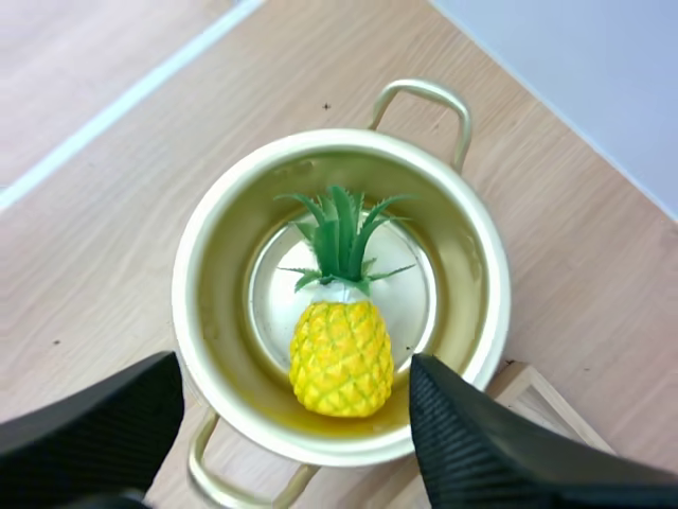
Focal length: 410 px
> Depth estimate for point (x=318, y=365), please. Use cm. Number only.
21.0
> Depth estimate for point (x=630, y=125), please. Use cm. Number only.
27.2
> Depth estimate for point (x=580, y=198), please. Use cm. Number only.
28.0
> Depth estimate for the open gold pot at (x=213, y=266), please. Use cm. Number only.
22.3
